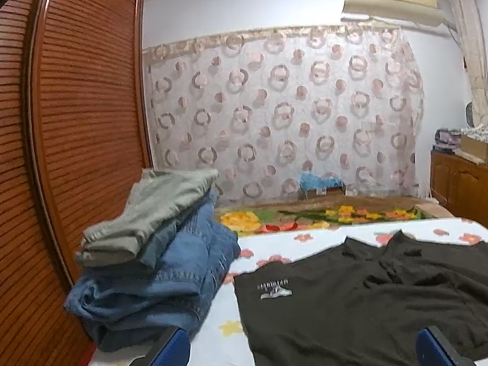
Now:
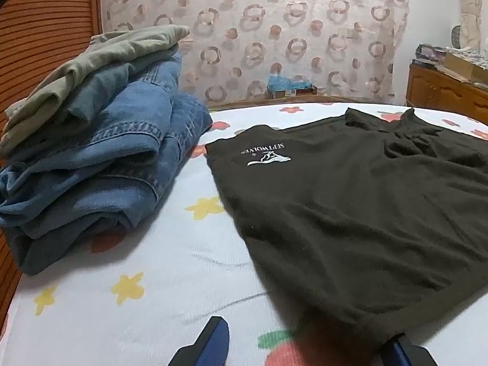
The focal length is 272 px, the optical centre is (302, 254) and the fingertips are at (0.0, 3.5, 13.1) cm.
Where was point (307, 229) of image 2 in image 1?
[288, 350]
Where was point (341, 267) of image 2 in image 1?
out of view
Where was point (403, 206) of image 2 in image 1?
[358, 333]
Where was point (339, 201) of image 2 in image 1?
[314, 330]
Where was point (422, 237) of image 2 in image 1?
[364, 355]
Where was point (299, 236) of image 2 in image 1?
[281, 356]
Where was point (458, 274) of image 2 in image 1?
out of view
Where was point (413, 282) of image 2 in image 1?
out of view
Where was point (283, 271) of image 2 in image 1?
out of view
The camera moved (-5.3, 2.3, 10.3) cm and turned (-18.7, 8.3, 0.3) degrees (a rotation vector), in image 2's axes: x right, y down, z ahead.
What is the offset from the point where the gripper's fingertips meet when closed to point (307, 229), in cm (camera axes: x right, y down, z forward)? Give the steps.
Match in image 1: (288, 350)
Lens distortion: small
Without the rotation = (288, 350) rotated by (18.7, -8.3, -0.3) degrees = (250, 258)
Parallax in x = 250 - 307 = -57 px
Pixels from centre = 250 - 302 = -52 px
Depth = (focal length * move right - pixels from centre * move ahead) / parallax = (272 * (-5.3) - (-52) * 10.3) / (-57) = (-1441.6 - (-535.6)) / (-57) = -906 / (-57) = 15.9 cm
Right of the camera = (x - centre x) * depth / focal length = (307 - 302) * 15.9 / 272 = 0.3 cm
Down from the camera = (y - centre y) * depth / focal length = (229 - 254) * 15.9 / 272 = -1.5 cm
From the fingertips = (right, down, depth) - fingertips = (0.3, -1.5, 15.9) - (0.0, 3.5, 13.1) = (0.3, -5.0, 2.8) cm
If I closed now, would that point be between the fingertips? no
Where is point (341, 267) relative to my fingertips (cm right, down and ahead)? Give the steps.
Match in image 1: out of view, so can't triangulate
Depth by eye ≈ 14.3 cm
Right of the camera = (x - centre x) * depth / focal length = (341 - 302) * 14.3 / 272 = 2.1 cm
Down from the camera = (y - centre y) * depth / focal length = (267 - 254) * 14.3 / 272 = 0.7 cm
From the fingertips = (right, down, depth) - fingertips = (2.1, 0.7, 14.3) - (0.0, 3.5, 13.1) = (2.1, -2.8, 1.2) cm
If I closed now, would that point be between the fingertips? no
